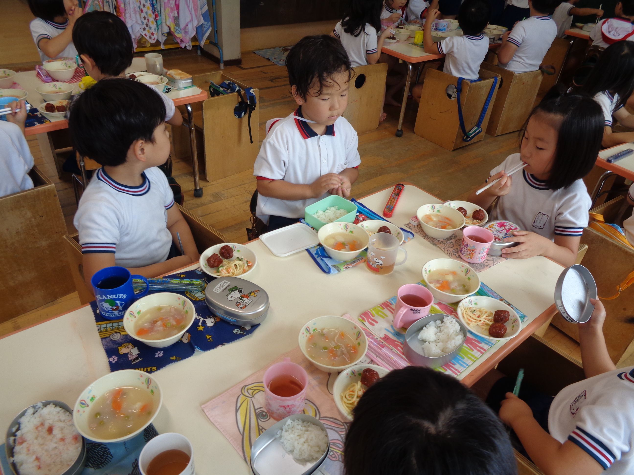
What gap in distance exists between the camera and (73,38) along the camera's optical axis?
212cm

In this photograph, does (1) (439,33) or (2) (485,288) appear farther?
(1) (439,33)

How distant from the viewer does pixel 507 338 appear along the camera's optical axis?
3.63 ft

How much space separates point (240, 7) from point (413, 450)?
227 inches

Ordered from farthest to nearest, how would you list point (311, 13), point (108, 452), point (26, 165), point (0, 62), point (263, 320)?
1. point (311, 13)
2. point (0, 62)
3. point (26, 165)
4. point (263, 320)
5. point (108, 452)

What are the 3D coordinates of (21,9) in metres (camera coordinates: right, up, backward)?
(-4.87, 3.76, -6.95)

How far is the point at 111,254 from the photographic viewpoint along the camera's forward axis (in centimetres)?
133

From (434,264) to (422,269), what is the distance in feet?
0.15

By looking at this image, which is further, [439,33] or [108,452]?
[439,33]

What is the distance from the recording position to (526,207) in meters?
1.71

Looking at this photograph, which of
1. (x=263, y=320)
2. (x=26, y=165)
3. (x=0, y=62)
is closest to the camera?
(x=263, y=320)

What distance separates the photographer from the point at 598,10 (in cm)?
523

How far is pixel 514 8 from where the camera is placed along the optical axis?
5.59 metres

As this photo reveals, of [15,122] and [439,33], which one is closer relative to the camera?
[15,122]

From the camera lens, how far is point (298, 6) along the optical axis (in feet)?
19.4

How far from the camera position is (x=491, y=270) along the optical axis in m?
1.39

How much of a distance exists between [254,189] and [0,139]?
1.59 meters

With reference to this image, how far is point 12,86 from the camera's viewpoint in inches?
95.7

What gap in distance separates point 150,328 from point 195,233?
0.71 m

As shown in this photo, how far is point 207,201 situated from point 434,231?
6.30 ft

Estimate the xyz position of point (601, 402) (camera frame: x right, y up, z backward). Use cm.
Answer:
(62, -36, -92)

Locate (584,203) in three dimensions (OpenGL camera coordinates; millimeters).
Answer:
(992, 126, -1562)

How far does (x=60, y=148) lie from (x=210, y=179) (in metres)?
1.14
